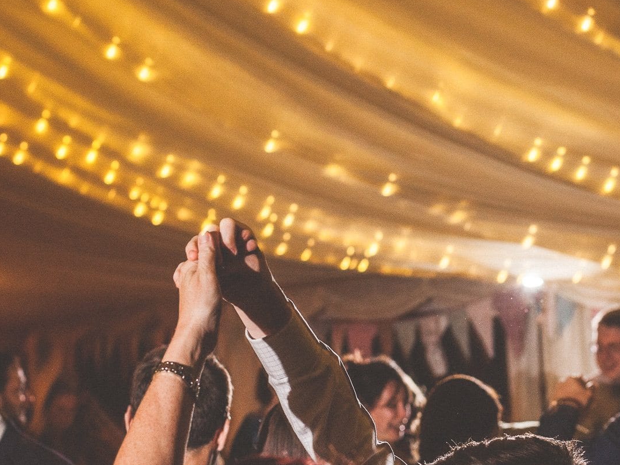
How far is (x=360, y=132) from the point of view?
3.74 meters

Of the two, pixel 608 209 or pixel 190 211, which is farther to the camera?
pixel 190 211

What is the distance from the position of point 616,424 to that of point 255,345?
1409mm

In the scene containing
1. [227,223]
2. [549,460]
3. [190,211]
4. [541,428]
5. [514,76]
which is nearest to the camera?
[227,223]

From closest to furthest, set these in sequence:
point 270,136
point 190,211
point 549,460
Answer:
point 549,460 → point 270,136 → point 190,211

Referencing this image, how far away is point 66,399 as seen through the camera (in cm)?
615

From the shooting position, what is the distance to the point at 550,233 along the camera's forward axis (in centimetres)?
461

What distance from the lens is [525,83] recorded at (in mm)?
3262

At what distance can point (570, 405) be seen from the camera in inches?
105

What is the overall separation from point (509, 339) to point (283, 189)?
2307 mm

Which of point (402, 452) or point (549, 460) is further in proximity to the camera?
point (402, 452)

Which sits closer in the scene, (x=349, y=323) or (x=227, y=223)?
(x=227, y=223)

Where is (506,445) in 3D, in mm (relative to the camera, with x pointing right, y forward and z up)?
(317, 1490, -344)

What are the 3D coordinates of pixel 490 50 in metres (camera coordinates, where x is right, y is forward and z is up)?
(0.60, 3.11, 0.60)

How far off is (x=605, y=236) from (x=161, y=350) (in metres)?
3.00

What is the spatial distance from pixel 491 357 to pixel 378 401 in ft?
11.4

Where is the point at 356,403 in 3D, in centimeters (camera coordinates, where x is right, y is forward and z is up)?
(8, 149, -27)

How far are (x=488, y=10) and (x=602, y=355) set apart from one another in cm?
141

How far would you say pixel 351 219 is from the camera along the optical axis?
4.86 m

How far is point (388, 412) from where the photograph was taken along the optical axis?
289 cm

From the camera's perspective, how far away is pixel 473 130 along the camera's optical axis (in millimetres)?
3526

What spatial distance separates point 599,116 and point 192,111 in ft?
5.20

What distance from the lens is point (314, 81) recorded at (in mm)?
3419
